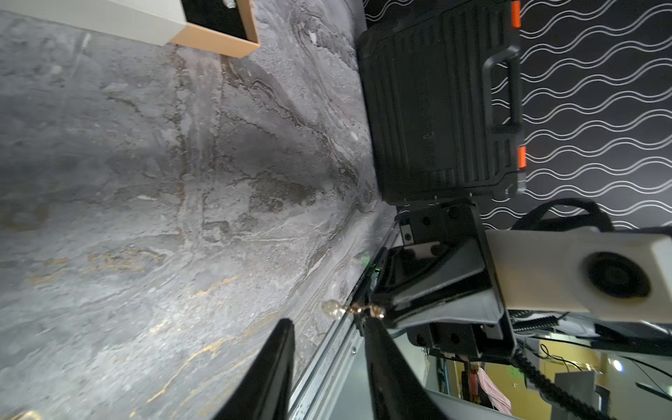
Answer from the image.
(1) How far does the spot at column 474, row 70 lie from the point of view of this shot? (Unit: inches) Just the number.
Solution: 16.4
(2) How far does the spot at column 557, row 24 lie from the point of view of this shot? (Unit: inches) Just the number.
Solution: 18.2
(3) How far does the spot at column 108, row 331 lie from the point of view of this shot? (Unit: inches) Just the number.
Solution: 5.6
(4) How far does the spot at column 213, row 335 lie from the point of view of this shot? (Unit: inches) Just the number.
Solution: 7.8
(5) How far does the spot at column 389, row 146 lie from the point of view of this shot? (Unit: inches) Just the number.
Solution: 20.9
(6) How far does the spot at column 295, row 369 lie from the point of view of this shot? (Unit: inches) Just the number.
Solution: 10.9
